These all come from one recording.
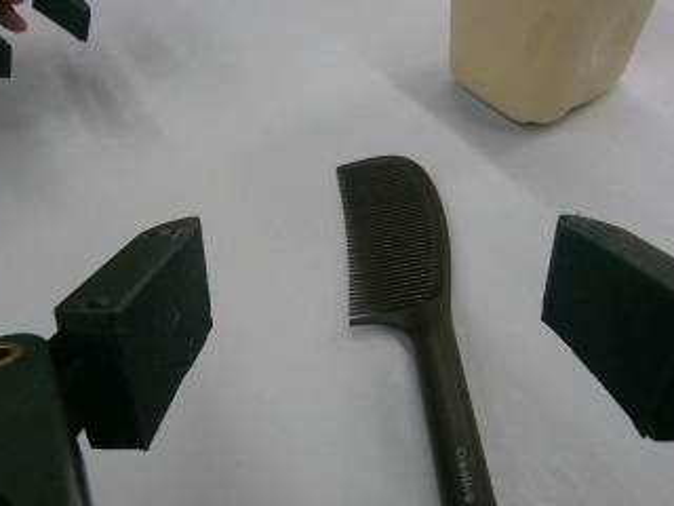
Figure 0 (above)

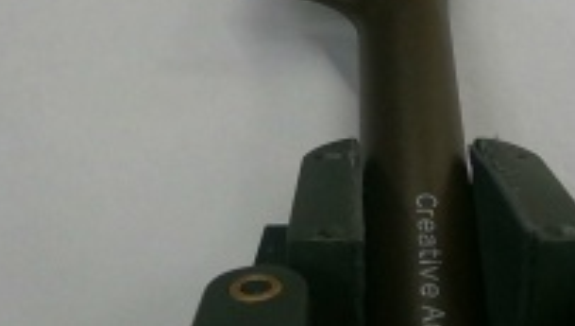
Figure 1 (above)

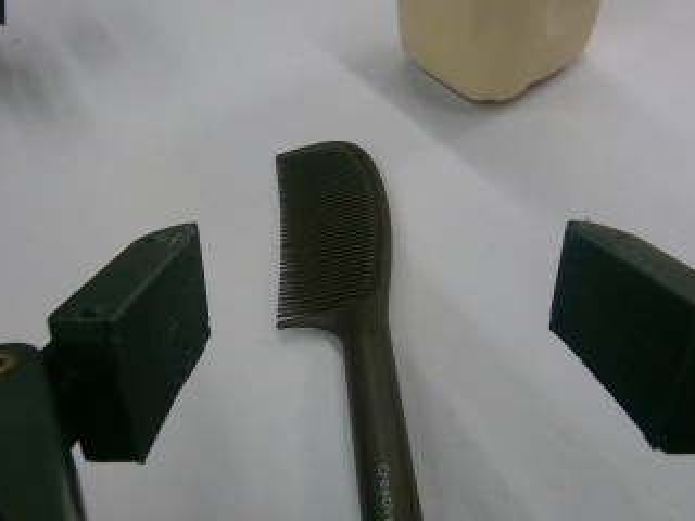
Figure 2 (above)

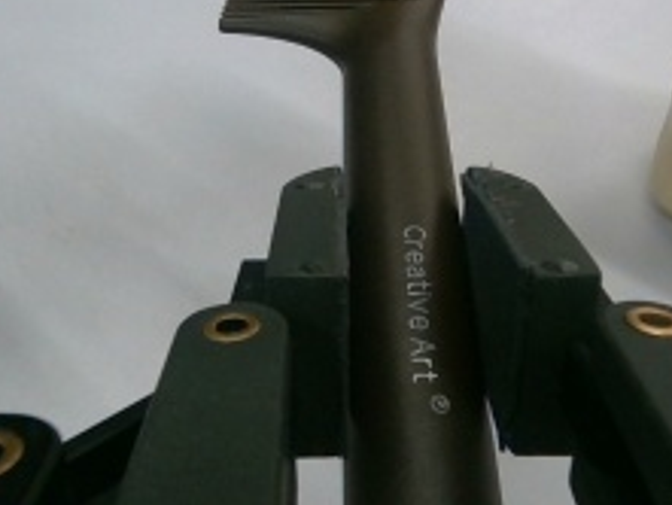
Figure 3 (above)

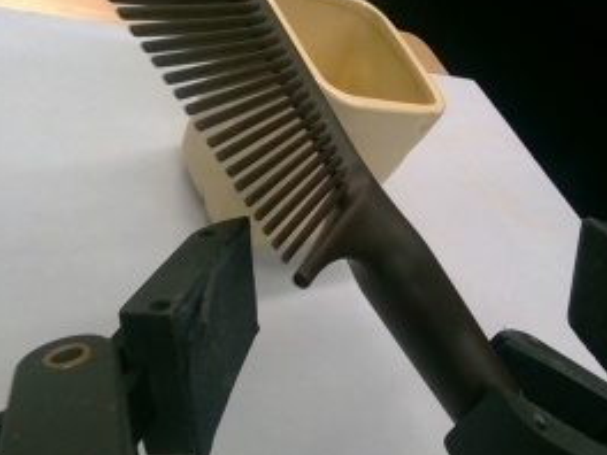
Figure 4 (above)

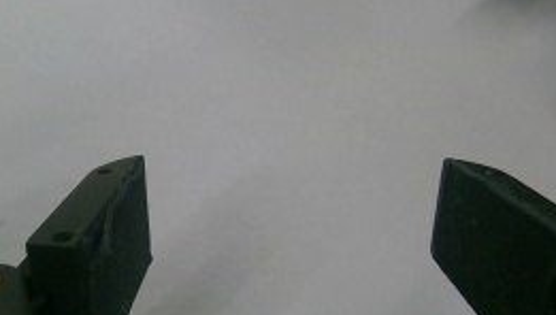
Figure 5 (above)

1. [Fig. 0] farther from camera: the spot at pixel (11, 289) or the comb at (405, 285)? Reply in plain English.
My answer is the spot at pixel (11, 289).
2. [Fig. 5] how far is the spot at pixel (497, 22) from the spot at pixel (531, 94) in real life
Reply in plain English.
Just about 6.3 centimeters.
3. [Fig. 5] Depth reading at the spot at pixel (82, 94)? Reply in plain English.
Its depth is about 17.3 centimeters.
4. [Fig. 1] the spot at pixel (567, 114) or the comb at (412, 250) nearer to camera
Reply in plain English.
The closer one is the comb at (412, 250).
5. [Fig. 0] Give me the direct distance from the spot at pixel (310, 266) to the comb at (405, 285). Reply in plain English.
5.1 centimeters
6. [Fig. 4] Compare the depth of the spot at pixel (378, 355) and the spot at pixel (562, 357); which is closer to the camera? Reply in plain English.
Going with the spot at pixel (562, 357).
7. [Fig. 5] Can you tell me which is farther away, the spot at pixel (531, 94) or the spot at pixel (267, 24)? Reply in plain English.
The spot at pixel (531, 94) is farther.
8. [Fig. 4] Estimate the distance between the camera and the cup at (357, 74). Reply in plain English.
Around 27.3 centimeters.
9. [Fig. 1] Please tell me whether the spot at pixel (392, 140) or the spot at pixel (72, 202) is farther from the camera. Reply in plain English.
Farther: the spot at pixel (72, 202)
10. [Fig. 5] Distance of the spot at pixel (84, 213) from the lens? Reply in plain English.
Approximately 7.3 centimeters.
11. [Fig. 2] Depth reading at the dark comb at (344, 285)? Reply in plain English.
I'd say 19.1 centimeters.
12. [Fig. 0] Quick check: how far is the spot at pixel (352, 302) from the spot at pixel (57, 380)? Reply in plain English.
About 15.6 centimeters, straight-line.
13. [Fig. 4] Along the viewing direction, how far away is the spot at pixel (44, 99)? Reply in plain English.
Depth: 27.2 centimeters.
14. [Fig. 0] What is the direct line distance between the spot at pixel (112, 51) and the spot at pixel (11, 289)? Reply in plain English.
~23.1 centimeters
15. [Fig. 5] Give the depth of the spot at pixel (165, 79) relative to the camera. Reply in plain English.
Somewhere near 19.0 centimeters.
